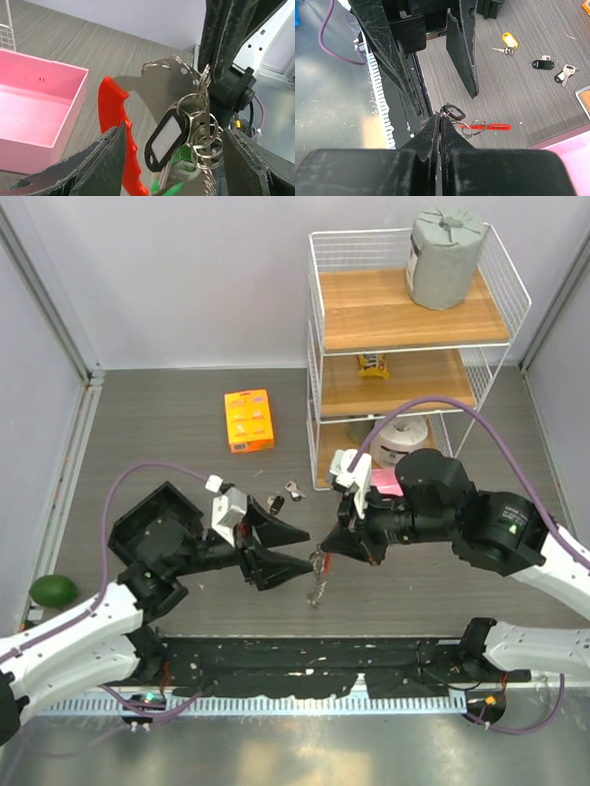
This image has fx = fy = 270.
[request] On which side, left or right, of the fingers is the pink tray near (x=16, y=107)?
[reply] Left
[request] From the tips of the fingers, how far forward along the approach axis is the pink tray near (x=16, y=107)? (in inches)
[reply] 7.6 in
